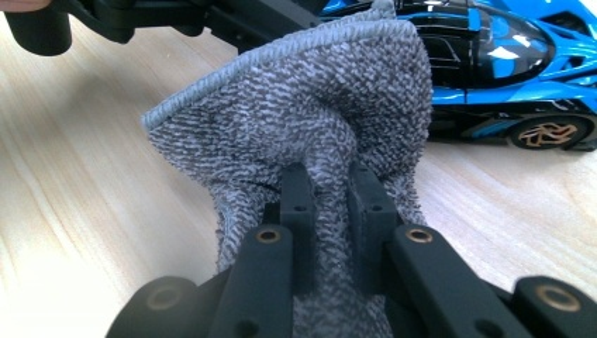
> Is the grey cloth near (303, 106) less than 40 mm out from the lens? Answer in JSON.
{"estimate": false}
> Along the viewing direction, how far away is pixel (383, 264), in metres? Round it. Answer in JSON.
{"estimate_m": 0.07}
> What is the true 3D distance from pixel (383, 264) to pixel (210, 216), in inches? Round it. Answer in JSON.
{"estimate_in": 3}
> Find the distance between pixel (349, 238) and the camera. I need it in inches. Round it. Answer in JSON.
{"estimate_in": 3}
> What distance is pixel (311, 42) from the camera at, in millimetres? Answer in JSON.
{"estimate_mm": 72}
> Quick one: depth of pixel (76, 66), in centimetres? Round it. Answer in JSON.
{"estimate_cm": 18}
